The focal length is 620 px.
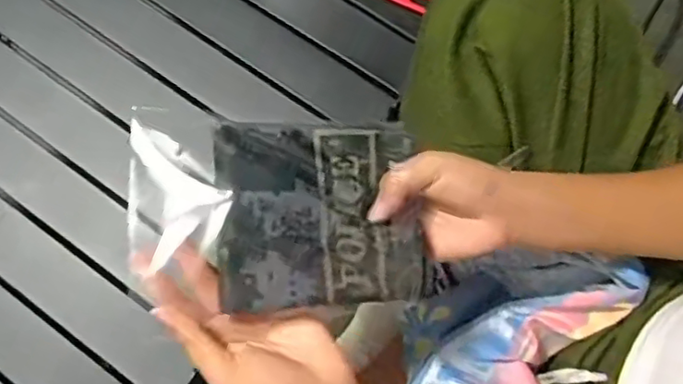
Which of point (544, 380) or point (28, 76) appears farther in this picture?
point (28, 76)

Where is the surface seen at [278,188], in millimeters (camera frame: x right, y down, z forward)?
(-39, -2, 386)

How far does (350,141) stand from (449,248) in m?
0.095

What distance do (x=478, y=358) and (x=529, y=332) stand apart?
0.146 ft

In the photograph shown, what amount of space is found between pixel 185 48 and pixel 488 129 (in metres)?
0.310

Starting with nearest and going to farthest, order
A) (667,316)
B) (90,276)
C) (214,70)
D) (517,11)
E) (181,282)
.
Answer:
1. (181,282)
2. (667,316)
3. (517,11)
4. (90,276)
5. (214,70)

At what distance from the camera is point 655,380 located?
15.69 inches

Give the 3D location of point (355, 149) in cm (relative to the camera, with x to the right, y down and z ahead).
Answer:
(0.9, -2.7, 39.7)

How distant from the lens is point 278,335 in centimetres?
37.9

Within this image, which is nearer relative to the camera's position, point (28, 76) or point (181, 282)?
point (181, 282)

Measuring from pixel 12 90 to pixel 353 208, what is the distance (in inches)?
15.72

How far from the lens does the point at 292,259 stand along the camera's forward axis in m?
0.381

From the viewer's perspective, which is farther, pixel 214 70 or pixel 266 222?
pixel 214 70

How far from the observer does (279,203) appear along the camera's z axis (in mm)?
384

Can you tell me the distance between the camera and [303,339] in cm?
37.9

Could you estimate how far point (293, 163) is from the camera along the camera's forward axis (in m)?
0.392

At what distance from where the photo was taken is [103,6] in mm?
629

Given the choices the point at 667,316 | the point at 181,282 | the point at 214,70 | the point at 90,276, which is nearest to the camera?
the point at 181,282

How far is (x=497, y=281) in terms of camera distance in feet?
1.700

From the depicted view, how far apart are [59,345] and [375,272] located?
311 millimetres

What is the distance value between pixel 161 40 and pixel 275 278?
0.343 metres

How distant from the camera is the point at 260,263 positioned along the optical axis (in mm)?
378

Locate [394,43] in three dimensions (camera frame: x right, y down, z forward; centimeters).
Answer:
(5.3, -14.7, 61.3)
